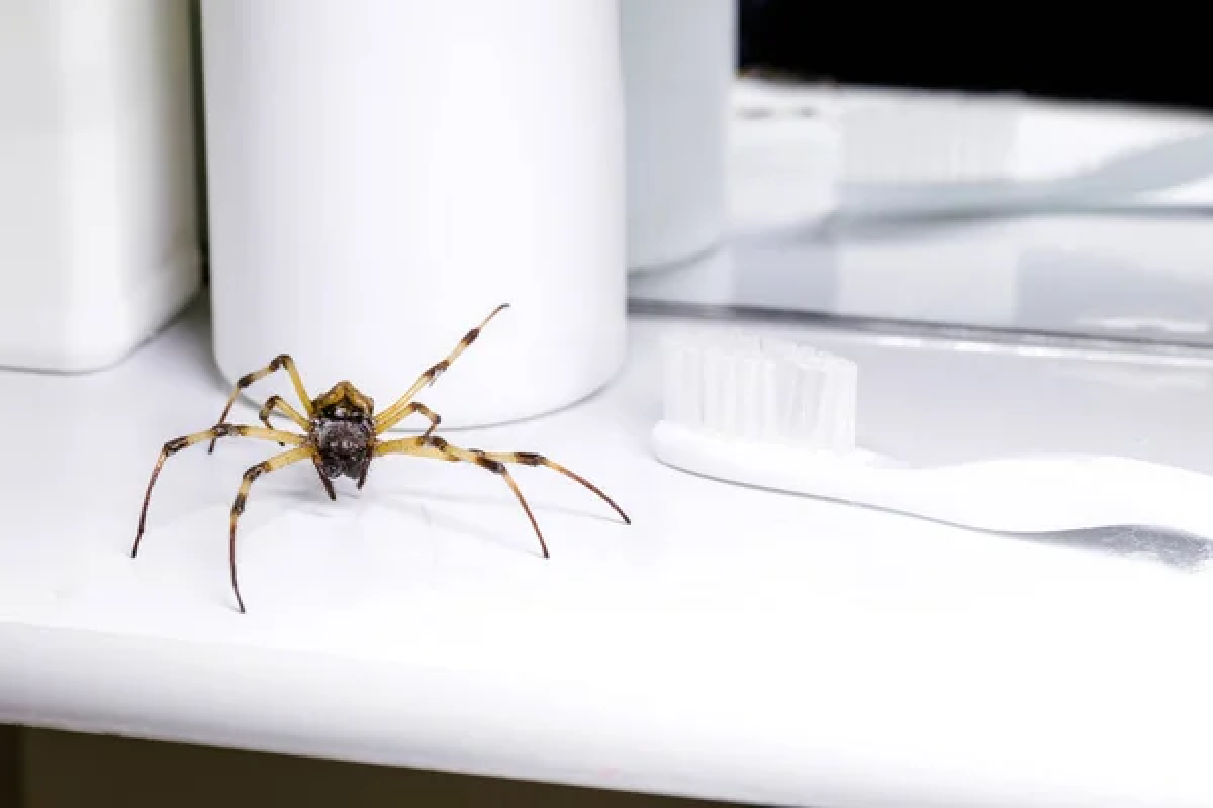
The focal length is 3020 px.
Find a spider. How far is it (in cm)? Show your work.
Position in the image: (350, 441)
Edge pixels: (164, 445), (605, 493)
Apparent span = √((605 - 164)² + (493 - 445)²) = 444 px
Actual span ≈ 5.5 cm
Distance from the camera = focal length × actual span / apparent span = 3020 × 5.5 / 444 = 37.4 cm
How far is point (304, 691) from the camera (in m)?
0.34
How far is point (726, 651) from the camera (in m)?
0.34
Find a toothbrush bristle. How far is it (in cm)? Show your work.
Position in the image: (761, 390)
Edge pixels: (664, 368), (854, 409)
Apparent span = √((854 - 664)² + (409 - 368)²) = 194 px
Actual span ≈ 2.5 cm
Distance from the camera = focal length × actual span / apparent span = 3020 × 2.5 / 194 = 38.9 cm
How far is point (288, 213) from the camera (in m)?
0.39
